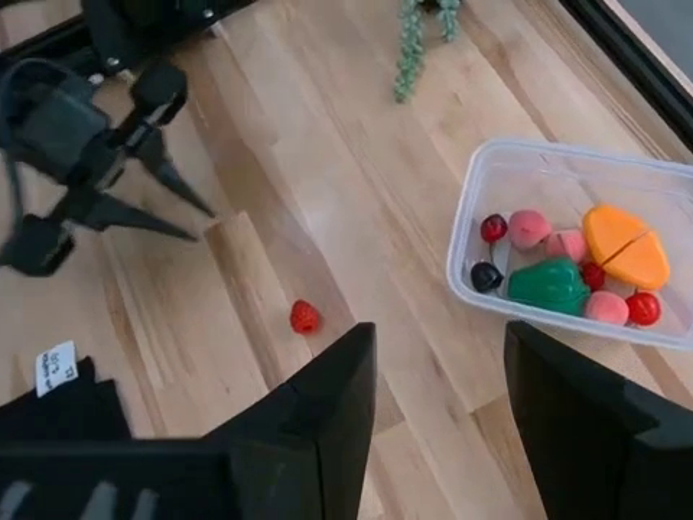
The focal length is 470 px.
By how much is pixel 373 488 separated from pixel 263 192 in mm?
269

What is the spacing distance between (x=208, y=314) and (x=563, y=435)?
1.242 feet

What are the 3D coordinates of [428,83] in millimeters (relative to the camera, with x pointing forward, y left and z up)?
(444, -79, 170)

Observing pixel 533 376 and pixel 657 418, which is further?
pixel 533 376

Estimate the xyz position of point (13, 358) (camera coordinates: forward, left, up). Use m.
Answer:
(0.445, 0.289, -0.087)

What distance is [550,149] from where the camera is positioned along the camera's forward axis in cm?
30.9

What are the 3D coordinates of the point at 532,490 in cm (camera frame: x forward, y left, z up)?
(31.9, -13.2, -16.5)

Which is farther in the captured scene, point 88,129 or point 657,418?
point 88,129

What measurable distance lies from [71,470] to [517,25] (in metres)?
0.510

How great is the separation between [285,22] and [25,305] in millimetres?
371

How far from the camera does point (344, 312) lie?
0.392 m

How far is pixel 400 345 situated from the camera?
373mm

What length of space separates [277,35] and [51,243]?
300mm

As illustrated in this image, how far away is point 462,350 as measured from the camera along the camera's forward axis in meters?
0.361

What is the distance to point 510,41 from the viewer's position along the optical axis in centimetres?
43.9

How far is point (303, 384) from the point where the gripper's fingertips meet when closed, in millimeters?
44

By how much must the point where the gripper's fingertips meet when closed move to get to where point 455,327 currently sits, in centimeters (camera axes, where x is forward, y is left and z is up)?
(26.0, -6.4, -3.5)

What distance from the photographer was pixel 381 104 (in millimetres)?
448

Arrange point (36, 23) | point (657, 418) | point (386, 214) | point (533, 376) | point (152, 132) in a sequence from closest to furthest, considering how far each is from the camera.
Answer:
point (657, 418), point (533, 376), point (152, 132), point (386, 214), point (36, 23)

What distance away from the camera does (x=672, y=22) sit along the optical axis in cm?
134.7

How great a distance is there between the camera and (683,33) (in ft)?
4.353

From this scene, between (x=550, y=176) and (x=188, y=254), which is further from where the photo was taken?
(x=188, y=254)

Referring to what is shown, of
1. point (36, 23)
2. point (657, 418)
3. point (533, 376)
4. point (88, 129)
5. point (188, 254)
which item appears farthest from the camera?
point (36, 23)

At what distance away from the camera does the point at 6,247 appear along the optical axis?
0.344m

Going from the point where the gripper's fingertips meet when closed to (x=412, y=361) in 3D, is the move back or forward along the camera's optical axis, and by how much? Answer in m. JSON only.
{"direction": "forward", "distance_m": 0.260}

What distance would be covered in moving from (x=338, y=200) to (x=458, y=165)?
0.366 feet

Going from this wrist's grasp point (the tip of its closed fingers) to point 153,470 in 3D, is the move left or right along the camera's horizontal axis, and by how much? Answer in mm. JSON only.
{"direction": "left", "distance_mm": 38}
